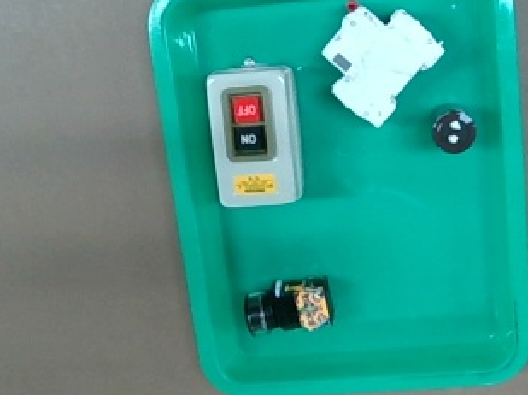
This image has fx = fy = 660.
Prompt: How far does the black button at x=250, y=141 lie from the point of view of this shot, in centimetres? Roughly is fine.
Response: About 47 cm from the camera.

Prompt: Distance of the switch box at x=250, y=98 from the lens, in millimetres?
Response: Roughly 464 mm.

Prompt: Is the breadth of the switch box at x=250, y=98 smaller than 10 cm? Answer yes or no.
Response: yes

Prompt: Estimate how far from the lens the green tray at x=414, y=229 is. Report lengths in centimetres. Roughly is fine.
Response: I'd say 53 cm.

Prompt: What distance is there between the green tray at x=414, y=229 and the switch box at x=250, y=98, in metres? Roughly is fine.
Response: Approximately 0.17 m.

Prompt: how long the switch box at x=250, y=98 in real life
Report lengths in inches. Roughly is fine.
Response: close to 4 in

